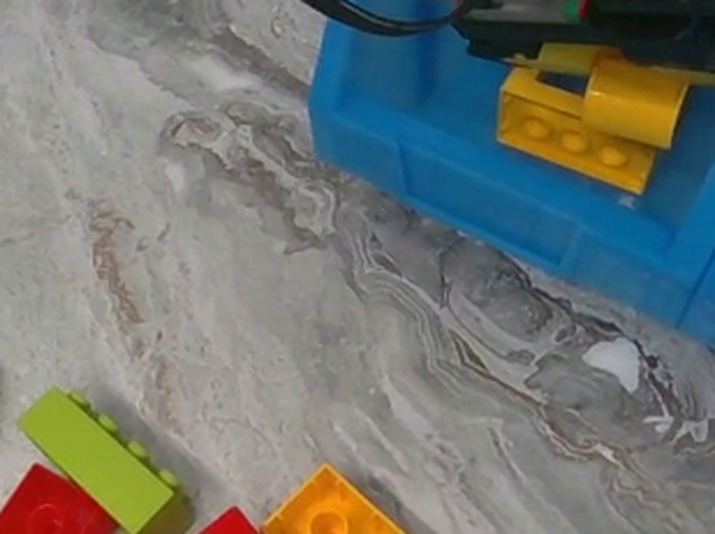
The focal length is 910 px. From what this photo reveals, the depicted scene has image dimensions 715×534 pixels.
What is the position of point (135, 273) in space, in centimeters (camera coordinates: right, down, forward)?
(-9.4, 0.3, 37.5)

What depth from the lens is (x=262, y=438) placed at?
13.00 inches

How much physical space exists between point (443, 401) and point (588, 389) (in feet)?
0.170

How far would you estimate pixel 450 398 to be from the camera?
1.102ft

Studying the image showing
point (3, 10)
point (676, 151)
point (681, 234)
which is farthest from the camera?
point (3, 10)

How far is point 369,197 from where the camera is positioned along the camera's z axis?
15.36 inches

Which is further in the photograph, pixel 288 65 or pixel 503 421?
pixel 288 65

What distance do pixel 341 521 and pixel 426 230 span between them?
0.134 meters

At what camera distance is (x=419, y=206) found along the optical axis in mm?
354

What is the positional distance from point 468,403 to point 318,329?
65 millimetres

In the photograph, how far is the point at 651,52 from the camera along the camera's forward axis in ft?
0.854

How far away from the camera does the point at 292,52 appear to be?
44.3 cm

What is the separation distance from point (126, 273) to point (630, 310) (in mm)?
201

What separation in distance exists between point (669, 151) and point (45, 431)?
0.882ft

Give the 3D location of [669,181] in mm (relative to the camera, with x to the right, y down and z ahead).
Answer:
(123, -34, 378)

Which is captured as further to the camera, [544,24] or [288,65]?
[288,65]

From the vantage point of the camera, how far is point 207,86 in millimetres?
434

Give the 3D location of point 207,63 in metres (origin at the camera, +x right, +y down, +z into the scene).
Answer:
(-0.074, -0.100, 0.443)

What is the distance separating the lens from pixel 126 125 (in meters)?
0.424

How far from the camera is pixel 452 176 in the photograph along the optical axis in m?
0.327

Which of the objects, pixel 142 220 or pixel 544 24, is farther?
pixel 142 220

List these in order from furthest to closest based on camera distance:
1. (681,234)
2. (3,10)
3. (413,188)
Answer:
(3,10) > (413,188) > (681,234)

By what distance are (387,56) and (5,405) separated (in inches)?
7.98
